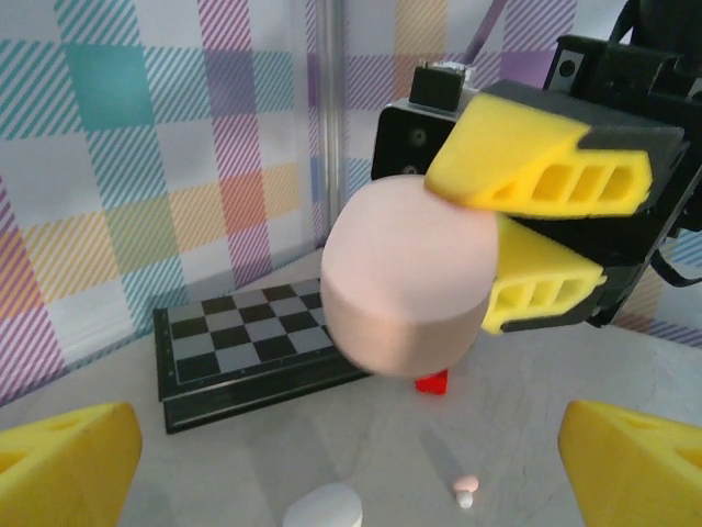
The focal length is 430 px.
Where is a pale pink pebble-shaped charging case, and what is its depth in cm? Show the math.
Position in the image: (410, 257)
Edges: (325, 246), (486, 310)
Span in pixels = √((486 − 325)² + (310 − 246)²) = 173 px
True span ≈ 3.9 cm
Distance from the camera = focal length × true span / span in pixels = 430 × 3.9 / 173 = 9.7 cm
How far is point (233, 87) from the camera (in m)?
0.621
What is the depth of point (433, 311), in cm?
8.8
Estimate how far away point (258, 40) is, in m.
0.640
